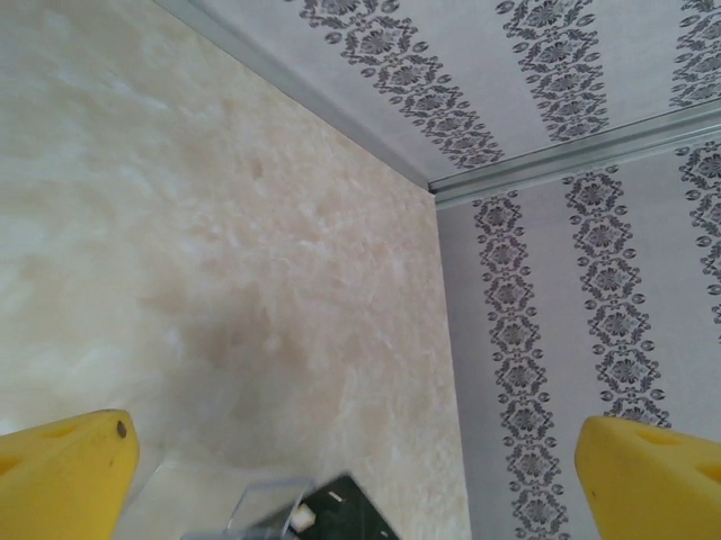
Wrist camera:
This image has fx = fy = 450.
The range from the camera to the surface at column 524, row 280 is 0.65 m.
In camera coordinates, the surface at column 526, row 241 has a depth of 0.65 m.
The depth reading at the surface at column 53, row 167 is 0.21 m.
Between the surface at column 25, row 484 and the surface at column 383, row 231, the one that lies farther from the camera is the surface at column 383, row 231.
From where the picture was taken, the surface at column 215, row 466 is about 0.26 m away.
